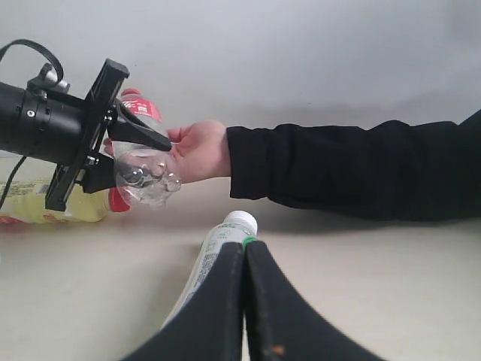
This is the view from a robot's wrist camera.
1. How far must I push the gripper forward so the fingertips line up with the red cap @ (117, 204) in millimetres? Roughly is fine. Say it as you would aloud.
Three hundred forty-six millimetres.
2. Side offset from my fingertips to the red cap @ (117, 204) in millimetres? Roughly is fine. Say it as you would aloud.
One hundred sixty millimetres left.
